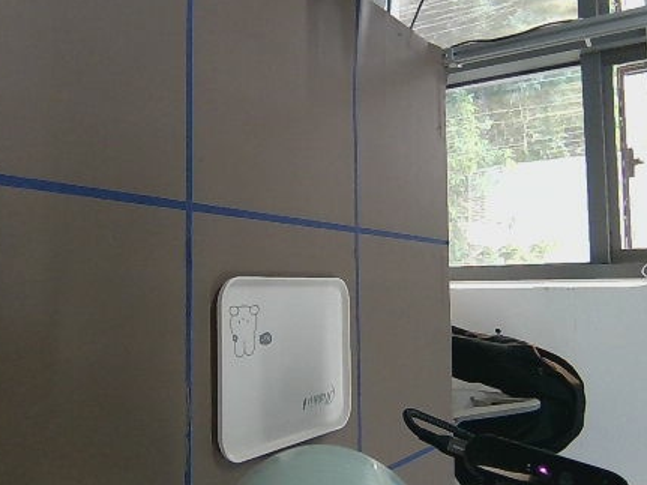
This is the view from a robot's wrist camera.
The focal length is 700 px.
The spot at pixel x=488, y=349 is at a depth of 2.03 m.
In this image, the depth of the spot at pixel x=395, y=60 is roughly 1.27 m.
Measured from the camera, the closer of the spot at pixel x=110, y=68 and the spot at pixel x=382, y=244 is the spot at pixel x=110, y=68.
The photo places the spot at pixel x=533, y=424 at a depth of 1.93 m.
From the camera's viewpoint, the farther of the spot at pixel x=475, y=445 and the spot at pixel x=356, y=358 is the spot at pixel x=356, y=358.
The distance separating the spot at pixel x=356, y=358 and the spot at pixel x=475, y=445 is roughly 0.67 m.
